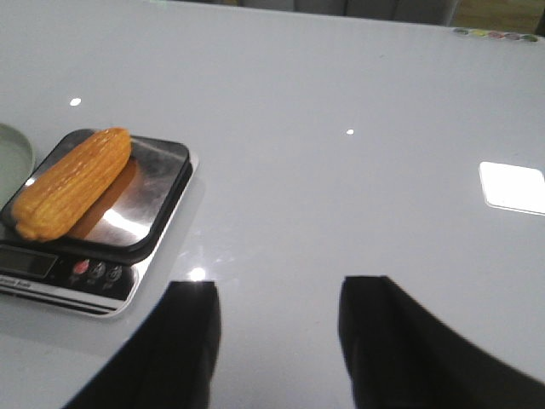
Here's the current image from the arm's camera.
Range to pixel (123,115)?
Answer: roughly 53.3 cm
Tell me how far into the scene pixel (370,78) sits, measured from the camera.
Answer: roughly 61.0 cm
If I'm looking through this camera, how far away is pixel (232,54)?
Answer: roughly 65.1 cm
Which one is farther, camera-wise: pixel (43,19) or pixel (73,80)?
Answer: pixel (43,19)
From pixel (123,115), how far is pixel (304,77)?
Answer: roughly 25.8 cm
